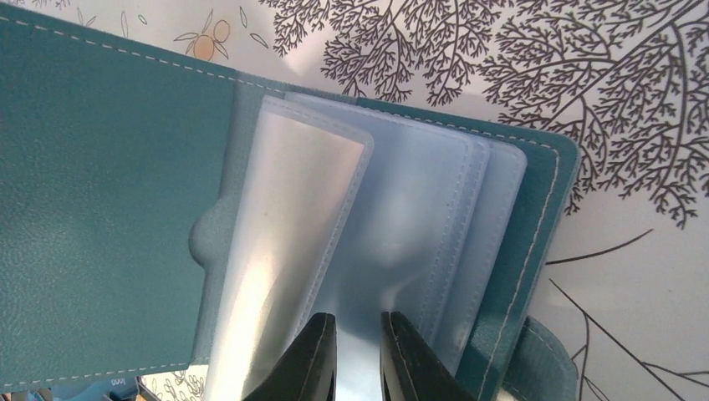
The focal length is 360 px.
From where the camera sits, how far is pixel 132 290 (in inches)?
4.24

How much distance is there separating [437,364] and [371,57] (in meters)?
0.082

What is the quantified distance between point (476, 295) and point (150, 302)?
98 millimetres

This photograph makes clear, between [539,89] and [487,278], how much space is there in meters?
0.046

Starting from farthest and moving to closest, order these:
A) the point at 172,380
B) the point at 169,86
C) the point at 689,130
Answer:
the point at 172,380 > the point at 169,86 > the point at 689,130

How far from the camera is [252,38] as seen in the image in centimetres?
12.4

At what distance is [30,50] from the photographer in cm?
8.0

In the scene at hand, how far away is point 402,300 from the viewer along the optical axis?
3.84 inches

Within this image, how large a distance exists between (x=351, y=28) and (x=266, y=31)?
34 mm

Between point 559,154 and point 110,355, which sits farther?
point 110,355

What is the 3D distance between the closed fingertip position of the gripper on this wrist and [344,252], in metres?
0.023

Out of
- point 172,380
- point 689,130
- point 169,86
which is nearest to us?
point 689,130

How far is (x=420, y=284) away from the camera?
0.311 feet

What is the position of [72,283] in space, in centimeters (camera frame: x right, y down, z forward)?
(-7.8, 2.2, 9.8)

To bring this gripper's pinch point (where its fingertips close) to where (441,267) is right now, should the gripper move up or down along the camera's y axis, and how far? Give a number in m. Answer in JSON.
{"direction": "up", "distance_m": 0.018}

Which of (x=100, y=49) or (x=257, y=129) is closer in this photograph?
(x=100, y=49)

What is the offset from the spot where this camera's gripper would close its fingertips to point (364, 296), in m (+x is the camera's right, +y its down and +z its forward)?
(0.001, -0.007, 0.009)

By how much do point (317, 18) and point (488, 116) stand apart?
6.2 cm

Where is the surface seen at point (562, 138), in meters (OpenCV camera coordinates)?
(0.046, -0.015, 0.080)

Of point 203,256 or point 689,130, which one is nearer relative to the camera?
point 689,130

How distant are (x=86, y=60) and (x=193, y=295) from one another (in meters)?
0.074

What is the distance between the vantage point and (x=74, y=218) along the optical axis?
9.4 cm

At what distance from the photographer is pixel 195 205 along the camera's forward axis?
11.1 centimetres

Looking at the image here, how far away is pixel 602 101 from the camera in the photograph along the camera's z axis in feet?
0.255

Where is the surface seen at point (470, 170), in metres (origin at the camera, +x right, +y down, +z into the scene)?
(0.027, -0.008, 0.085)

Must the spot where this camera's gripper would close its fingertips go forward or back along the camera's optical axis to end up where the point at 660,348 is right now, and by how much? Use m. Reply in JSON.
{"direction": "back", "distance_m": 0.020}

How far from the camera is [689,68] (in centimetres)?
7.1
